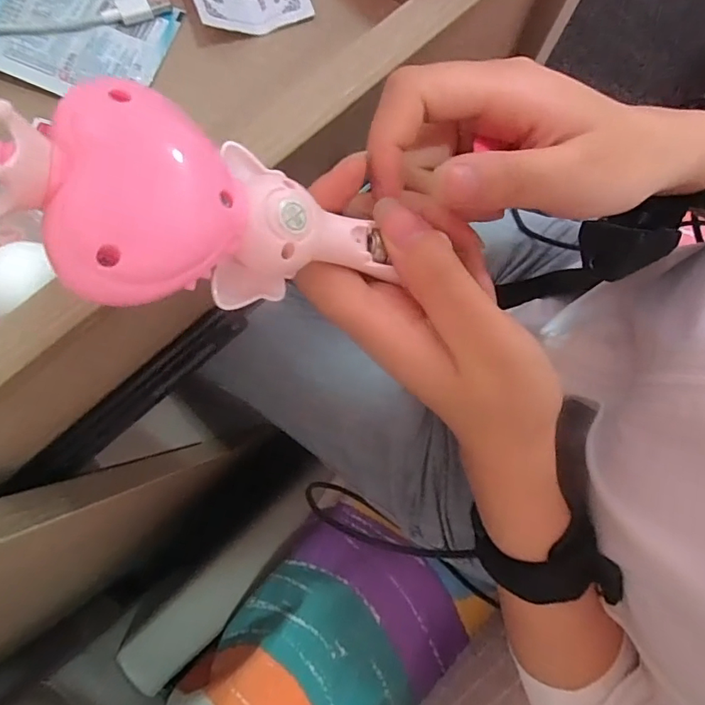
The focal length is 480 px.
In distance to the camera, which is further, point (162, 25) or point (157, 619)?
point (157, 619)

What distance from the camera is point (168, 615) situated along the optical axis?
1.820ft

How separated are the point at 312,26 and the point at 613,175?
0.207m

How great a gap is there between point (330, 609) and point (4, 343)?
397 millimetres

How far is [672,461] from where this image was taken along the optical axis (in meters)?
0.178

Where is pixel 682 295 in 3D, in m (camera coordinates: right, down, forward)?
(0.154, -0.027, 0.218)

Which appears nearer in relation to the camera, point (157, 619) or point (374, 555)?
point (374, 555)

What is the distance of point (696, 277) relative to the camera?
21.8cm

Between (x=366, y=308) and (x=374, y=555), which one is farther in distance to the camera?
(x=374, y=555)

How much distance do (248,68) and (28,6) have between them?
0.124m

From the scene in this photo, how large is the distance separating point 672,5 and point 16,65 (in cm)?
127.8

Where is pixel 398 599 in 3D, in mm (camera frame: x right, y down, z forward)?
(44, 226, 465)

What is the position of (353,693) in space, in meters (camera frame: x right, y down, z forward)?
(0.002, 0.289, 0.437)

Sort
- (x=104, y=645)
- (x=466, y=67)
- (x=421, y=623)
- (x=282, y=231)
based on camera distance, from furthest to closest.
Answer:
(x=104, y=645)
(x=421, y=623)
(x=466, y=67)
(x=282, y=231)

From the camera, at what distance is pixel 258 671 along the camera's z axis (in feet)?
1.486

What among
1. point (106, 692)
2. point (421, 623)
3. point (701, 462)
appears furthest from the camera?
point (106, 692)

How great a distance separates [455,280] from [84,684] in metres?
0.563

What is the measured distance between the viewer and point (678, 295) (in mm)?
221

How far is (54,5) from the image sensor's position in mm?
261

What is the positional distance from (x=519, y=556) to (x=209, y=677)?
475 millimetres

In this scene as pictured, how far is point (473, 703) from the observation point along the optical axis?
0.377 m

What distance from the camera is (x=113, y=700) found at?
20.13 inches

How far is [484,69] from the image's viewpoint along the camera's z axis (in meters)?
0.146
